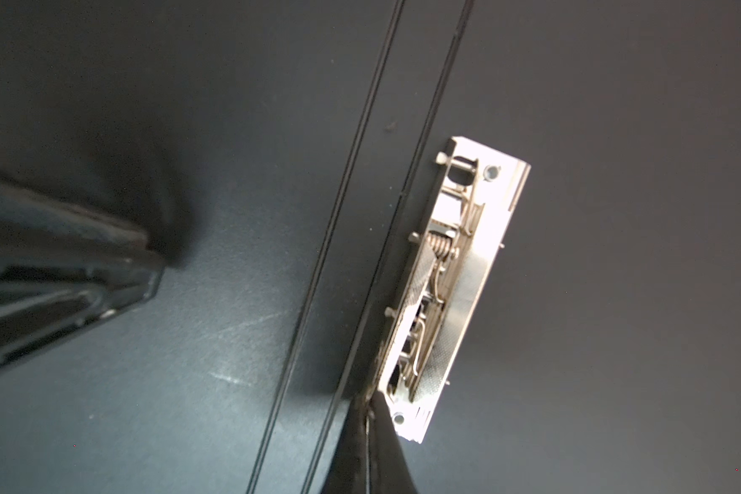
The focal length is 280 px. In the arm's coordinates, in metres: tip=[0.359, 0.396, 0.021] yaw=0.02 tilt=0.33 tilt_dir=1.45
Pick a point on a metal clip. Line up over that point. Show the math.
Metal clip: at (456, 281)
Going straight down, the gripper lands at: (361, 391)
Gap right in the picture ≈ 0.032 m
Gap up in the picture ≈ 0.039 m
Picture right, in the arm's axes = (cos(yaw), sin(yaw)) = (cos(0.02), sin(0.02)) = (1.000, 0.020)
Picture up, in the arm's axes = (-sin(yaw), cos(yaw)) = (-0.020, 1.000)
Move = gap right × picture right + gap up × picture up = 0.032 × (1.000, 0.020) + 0.039 × (-0.020, 1.000) = (0.031, 0.040) m
Goal = tip + move = (0.359, 0.396) + (0.031, 0.040) = (0.390, 0.436) m
Length of the move = √(0.031² + 0.040²) = 0.051 m
Lined up before the move (within 0.02 m)? 0.051 ≥ 0.02, so no
